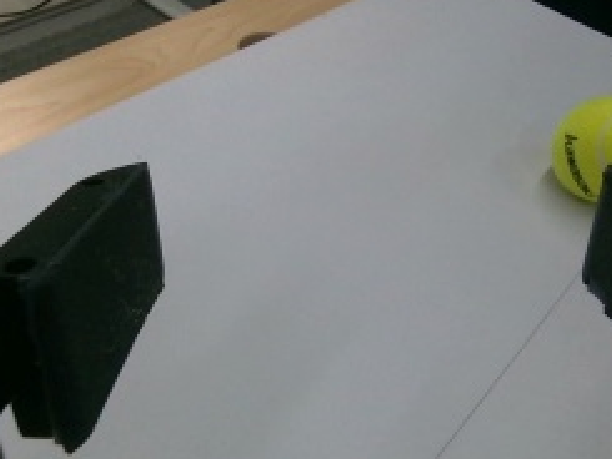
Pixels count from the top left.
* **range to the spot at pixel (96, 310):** 8.1 centimetres
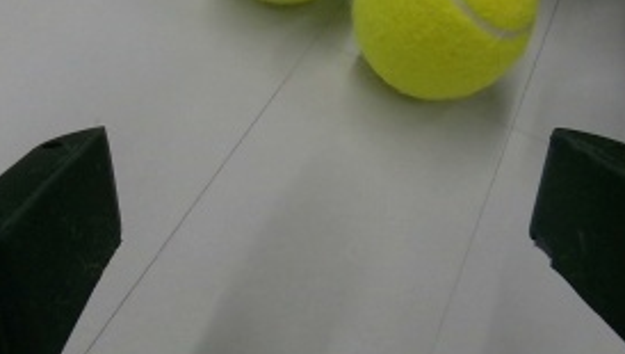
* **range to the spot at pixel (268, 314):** 15.3 centimetres
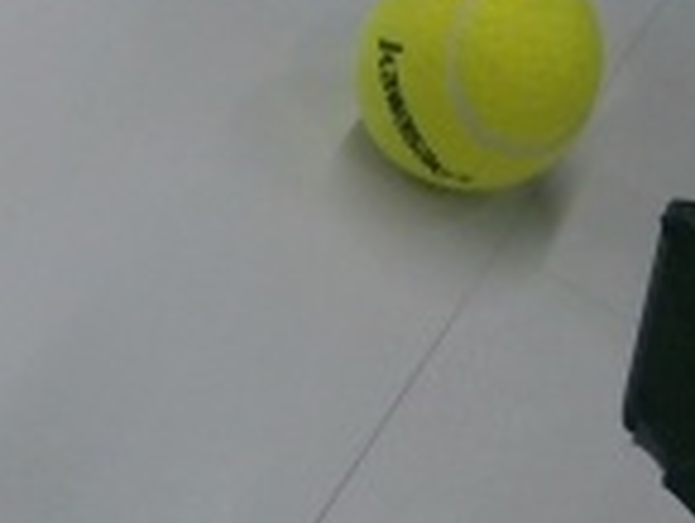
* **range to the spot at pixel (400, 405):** 26.5 centimetres
